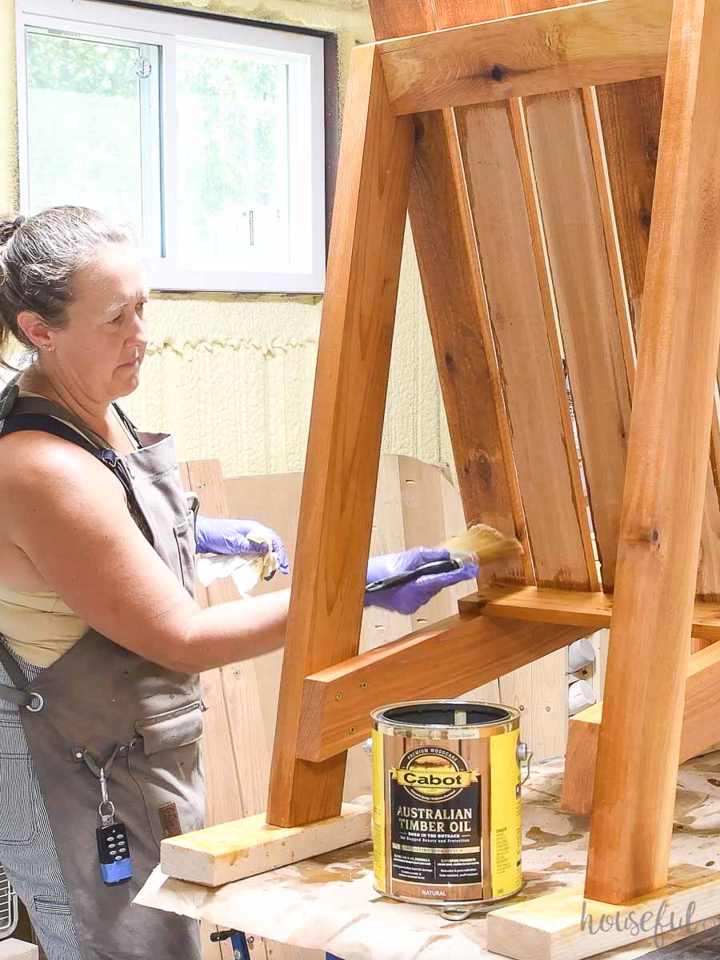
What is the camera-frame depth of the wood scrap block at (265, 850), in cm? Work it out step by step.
Opposite edges: (162, 872), (371, 812)
True size across the view ≈ 23.9 cm
Apparent size = sqrt((371 - 162)^2 + (872 - 812)^2) = 217 px
Focal length ≈ 2530 px
Distance from the camera = focal length * true size / apparent size = 2530 * 23.9 / 217 = 278.6 cm
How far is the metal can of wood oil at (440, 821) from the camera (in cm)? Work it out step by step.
Opposite edges: (448, 699), (448, 918)
True size across the view ≈ 22.6 cm
Apparent size = 918 - 699 = 219 px
Distance from the camera = focal length * true size / apparent size = 2530 * 22.6 / 219 = 261.1 cm
